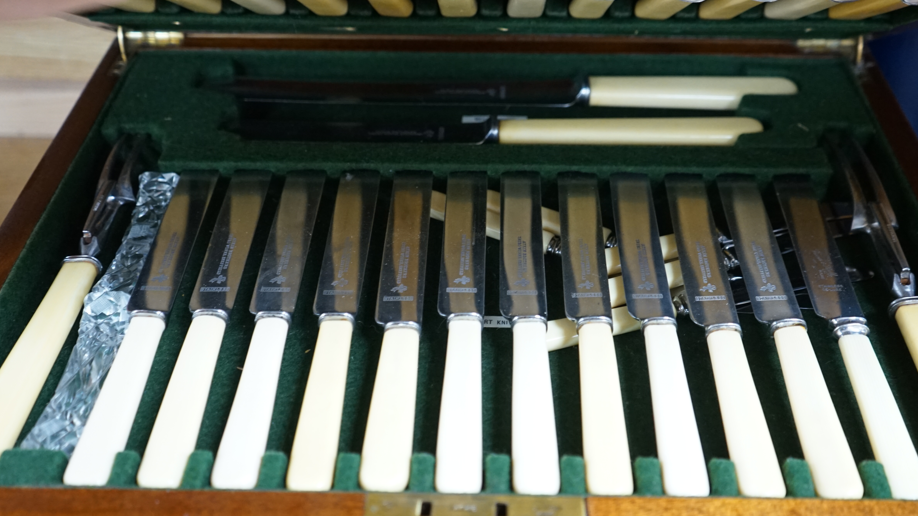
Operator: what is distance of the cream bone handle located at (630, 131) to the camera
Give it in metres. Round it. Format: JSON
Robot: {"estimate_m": 0.66}
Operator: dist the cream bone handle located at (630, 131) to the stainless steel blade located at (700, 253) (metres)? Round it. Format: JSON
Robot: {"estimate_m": 0.11}
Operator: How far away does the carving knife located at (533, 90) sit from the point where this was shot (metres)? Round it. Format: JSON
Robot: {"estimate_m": 0.68}
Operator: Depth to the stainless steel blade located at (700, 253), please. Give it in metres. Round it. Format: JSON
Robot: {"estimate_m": 0.58}
